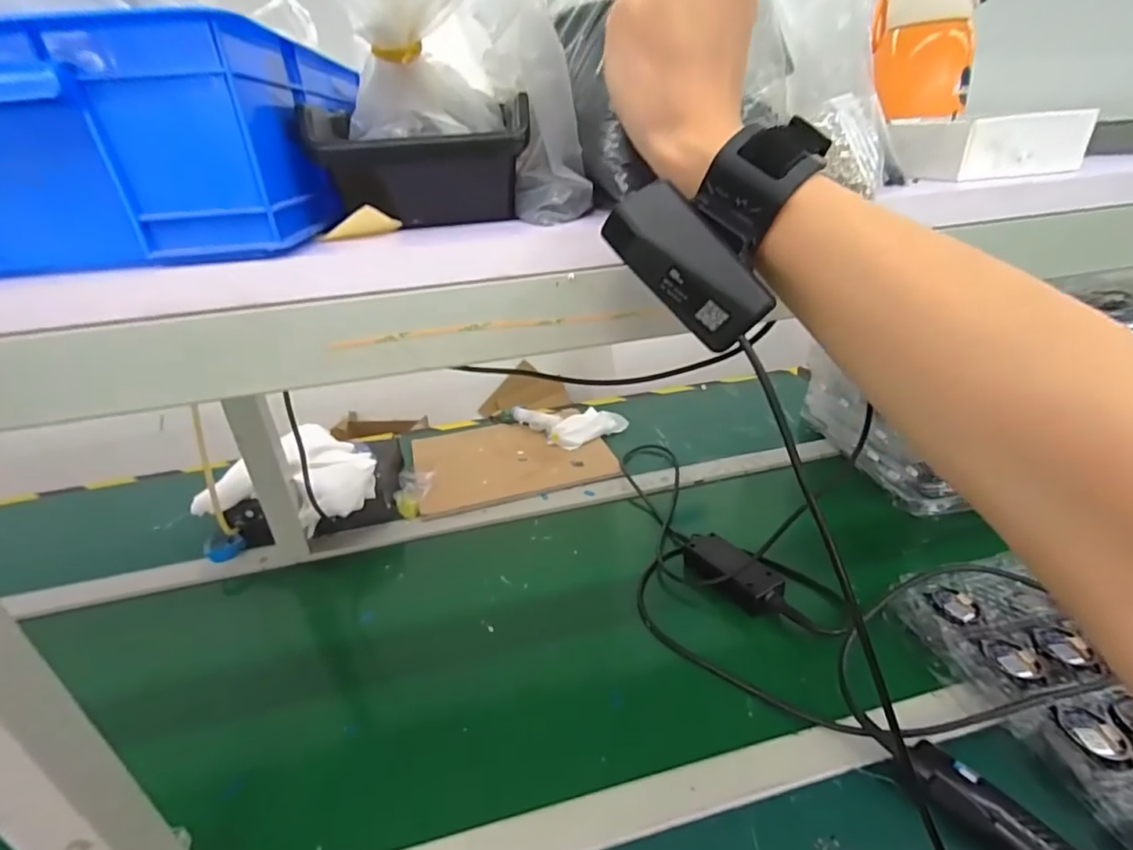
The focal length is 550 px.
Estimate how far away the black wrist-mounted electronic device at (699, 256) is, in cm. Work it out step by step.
Edges: (625, 197), (750, 330)
Physical size ≈ 7.4 cm
Size in the image = √((750 − 625)² + (330 − 197)²) = 183 px
Depth = focal length × physical size / size in the image = 550 × 7.4 / 183 = 22.2 cm
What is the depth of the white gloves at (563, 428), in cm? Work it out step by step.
Edges: (516, 421), (628, 421)
Physical size ≈ 20.3 cm
Size in the image = 628 − 516 = 112 px
Depth = focal length × physical size / size in the image = 550 × 20.3 / 112 = 99.7 cm
